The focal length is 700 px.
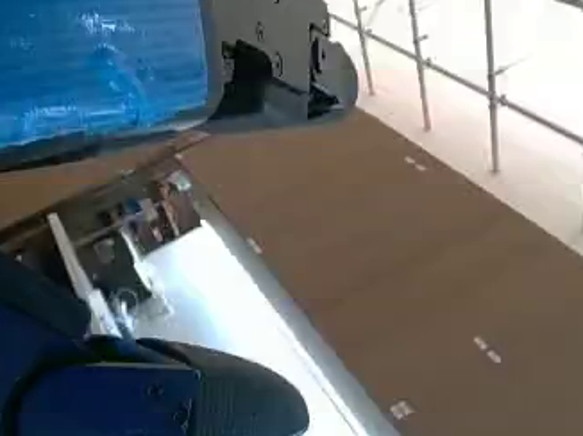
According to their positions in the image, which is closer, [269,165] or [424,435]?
[424,435]

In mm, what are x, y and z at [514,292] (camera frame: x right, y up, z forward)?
(686, -232, 2249)

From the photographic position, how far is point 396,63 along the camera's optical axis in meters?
3.884

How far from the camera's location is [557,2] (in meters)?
2.924

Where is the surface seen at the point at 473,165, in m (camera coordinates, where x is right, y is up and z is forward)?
(0.830, 0.241, 3.355)

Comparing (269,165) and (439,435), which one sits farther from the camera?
(269,165)

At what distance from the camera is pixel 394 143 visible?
2.994m

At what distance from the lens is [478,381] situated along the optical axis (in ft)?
6.696

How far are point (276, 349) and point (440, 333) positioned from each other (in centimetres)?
91.4

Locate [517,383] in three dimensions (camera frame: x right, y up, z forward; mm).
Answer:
(625, -462, 2005)

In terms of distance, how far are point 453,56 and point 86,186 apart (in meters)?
2.010

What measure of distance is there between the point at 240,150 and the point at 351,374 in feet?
4.626

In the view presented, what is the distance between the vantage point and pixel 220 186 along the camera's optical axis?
3092 mm

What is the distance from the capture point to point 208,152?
3.325 metres

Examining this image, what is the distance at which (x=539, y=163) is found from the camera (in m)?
3.225

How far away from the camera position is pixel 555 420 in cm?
188.8

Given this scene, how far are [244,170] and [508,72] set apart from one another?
1276 millimetres

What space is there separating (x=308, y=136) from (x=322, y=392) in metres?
1.167

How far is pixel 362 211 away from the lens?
2723mm

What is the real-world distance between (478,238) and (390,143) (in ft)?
2.288

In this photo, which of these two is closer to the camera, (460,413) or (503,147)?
(460,413)
